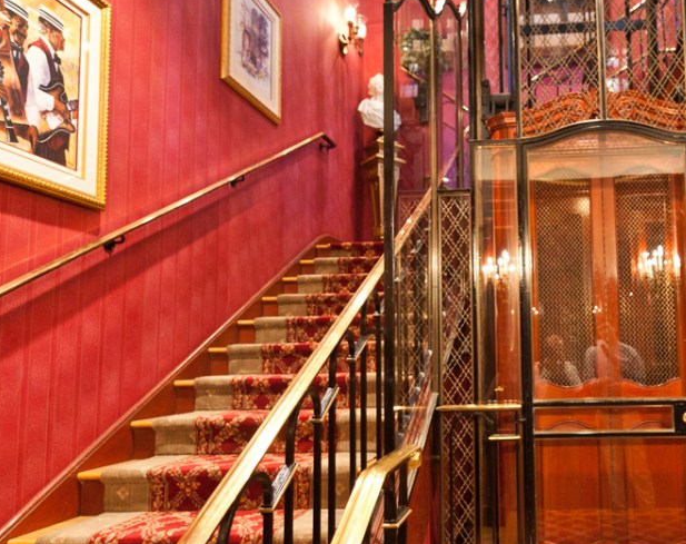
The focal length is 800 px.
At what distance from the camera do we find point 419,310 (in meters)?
3.78

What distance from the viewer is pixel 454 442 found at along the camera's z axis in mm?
4000

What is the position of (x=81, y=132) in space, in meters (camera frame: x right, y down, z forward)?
(-1.04, -0.56, 3.19)

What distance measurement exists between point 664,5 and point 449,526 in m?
3.03

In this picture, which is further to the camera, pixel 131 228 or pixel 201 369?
pixel 201 369

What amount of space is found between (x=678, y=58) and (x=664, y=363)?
63.0 inches

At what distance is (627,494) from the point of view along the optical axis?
13.5 ft

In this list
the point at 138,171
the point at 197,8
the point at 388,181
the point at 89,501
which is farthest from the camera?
the point at 197,8

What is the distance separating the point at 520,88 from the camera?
14.3 feet

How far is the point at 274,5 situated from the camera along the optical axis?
18.1ft

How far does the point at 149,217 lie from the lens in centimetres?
352

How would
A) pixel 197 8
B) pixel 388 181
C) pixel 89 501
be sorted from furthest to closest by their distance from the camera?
pixel 197 8 → pixel 89 501 → pixel 388 181

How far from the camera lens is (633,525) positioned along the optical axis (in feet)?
13.5

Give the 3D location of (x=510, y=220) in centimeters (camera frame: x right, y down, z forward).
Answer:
(88, -27, 422)

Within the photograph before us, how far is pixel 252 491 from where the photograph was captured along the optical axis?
2.96 metres

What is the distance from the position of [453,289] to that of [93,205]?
191 cm

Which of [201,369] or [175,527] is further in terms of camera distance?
[201,369]

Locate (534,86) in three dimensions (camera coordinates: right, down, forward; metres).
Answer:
(1.05, -1.02, 4.44)

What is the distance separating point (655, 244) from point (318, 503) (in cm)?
276

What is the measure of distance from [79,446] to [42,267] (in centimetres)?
75

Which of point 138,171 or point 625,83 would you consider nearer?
point 138,171

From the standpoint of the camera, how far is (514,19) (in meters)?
4.40

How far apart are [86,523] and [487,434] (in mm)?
2024
